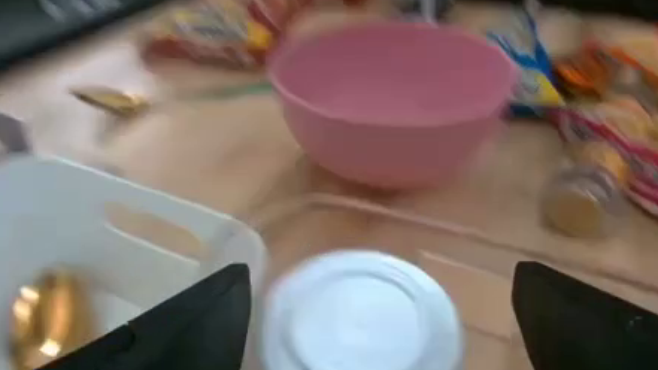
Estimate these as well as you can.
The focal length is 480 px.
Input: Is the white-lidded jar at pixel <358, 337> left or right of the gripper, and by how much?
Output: left 0.007 metres
